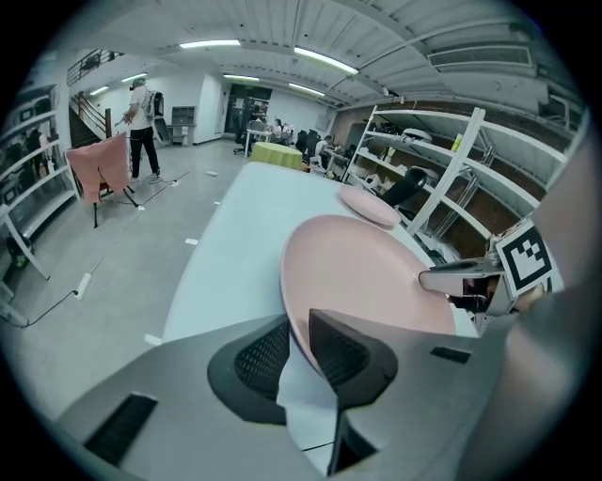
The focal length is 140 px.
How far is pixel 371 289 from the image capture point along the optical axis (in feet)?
0.655

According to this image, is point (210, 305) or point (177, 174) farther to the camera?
point (177, 174)

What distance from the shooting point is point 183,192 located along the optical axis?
1.584 metres

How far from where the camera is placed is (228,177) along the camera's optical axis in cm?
227.0

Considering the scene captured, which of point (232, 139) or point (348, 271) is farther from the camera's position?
point (232, 139)

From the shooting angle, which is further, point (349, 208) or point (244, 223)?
point (349, 208)

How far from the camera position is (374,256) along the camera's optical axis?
24.4 centimetres

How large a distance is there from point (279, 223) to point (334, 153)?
430.2cm

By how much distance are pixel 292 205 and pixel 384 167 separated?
3.081m

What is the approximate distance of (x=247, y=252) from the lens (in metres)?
0.210

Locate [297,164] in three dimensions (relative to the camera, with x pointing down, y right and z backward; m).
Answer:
(-0.932, -0.036, -1.618)

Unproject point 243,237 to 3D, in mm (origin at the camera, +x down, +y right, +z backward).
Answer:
(-6, -97, -230)

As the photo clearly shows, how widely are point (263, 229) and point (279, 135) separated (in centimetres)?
562.4

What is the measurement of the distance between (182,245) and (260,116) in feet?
14.702

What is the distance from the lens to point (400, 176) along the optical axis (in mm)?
2085

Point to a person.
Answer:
(141, 116)

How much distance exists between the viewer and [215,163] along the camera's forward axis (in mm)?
2649

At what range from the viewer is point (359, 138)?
112.79 inches
